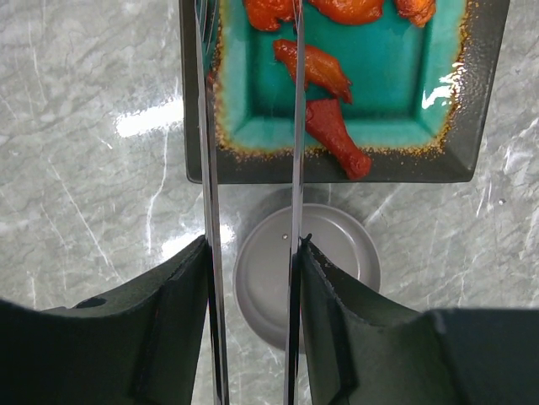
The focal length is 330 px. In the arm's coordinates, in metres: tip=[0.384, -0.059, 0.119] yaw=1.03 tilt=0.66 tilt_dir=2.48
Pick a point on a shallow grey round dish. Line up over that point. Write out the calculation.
Shallow grey round dish: pixel (261, 270)
Spot straight below the gripper: (248, 196)
Error right in the image ~ 0.008 m
Error up in the image ~ -0.057 m
Image right, in the arm's axes = (cos(yaw), sin(yaw)) = (cos(1.03), sin(1.03)) = (0.515, 0.857)
Image up, in the arm's axes = (-sin(yaw), cos(yaw)) = (-0.857, 0.515)
Move = error right * image right + error up * image up = 0.008 * (0.515, 0.857) + (-0.057) * (-0.857, 0.515) = (0.053, -0.022) m
Target = tip + move = (0.384, -0.059) + (0.053, -0.022) = (0.437, -0.081) m
Distance to move = sqrt(0.053**2 + (-0.022)**2) = 0.057 m
Already lined up (within 0.02 m)? 0.057 >= 0.02, so no
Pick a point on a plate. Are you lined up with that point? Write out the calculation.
Plate: pixel (422, 80)
Spot straight below the gripper: (248, 196)
Error right in the image ~ 0.122 m
Error up in the image ~ 0.085 m
Image right, in the arm's axes = (cos(yaw), sin(yaw)) = (cos(1.03), sin(1.03)) = (0.515, 0.857)
Image up, in the arm's axes = (-sin(yaw), cos(yaw)) = (-0.857, 0.515)
Move = error right * image right + error up * image up = 0.122 * (0.515, 0.857) + 0.085 * (-0.857, 0.515) = (-0.010, 0.148) m
Target = tip + move = (0.384, -0.059) + (-0.010, 0.148) = (0.374, 0.089) m
Distance to move = sqrt((-0.010)**2 + 0.148**2) = 0.148 m
Lined up (within 0.02 m)? 0.148 >= 0.02, so no
